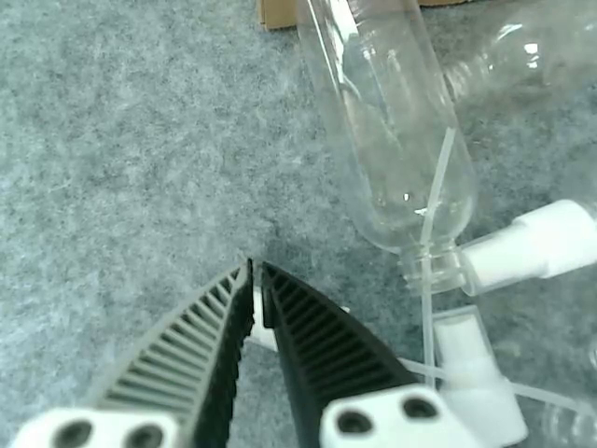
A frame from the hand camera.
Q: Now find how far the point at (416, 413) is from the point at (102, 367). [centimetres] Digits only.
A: 11.7
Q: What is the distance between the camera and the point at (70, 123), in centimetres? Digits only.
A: 17.4
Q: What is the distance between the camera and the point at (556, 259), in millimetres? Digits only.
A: 120
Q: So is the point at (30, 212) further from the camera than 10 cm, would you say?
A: Yes.
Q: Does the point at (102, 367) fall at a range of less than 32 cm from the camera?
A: Yes.
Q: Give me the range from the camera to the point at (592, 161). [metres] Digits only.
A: 0.150
